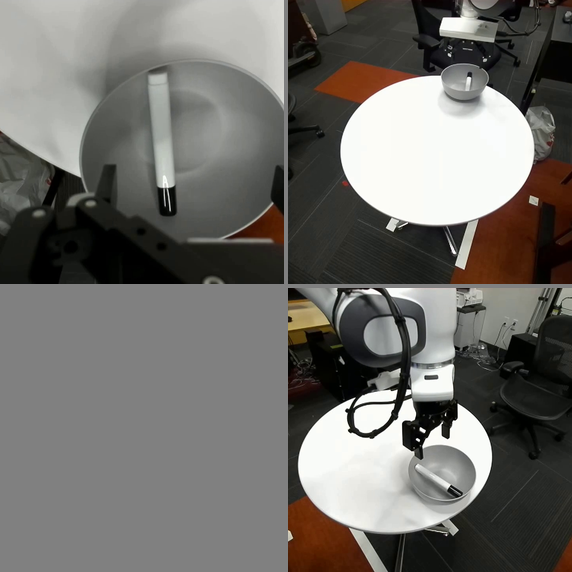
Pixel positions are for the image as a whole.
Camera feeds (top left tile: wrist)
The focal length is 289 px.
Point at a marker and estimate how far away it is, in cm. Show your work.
Pixel: (163, 134)
Endpoints: (152, 143), (172, 142)
Size in pixels = sqrt((172 - 152)**2 + (143 - 142)**2) = 20 px
Physical size ~ 1.8 cm
Depth = focal length * physical size / size in pixels = 289 * 1.8 / 20 = 26.0 cm
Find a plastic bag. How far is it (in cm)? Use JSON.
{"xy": [15, 181], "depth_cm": 92.0}
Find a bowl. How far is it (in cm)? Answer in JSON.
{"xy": [239, 126], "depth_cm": 27.3}
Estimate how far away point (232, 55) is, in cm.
26.2
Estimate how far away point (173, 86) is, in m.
0.268
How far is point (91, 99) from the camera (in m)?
0.275
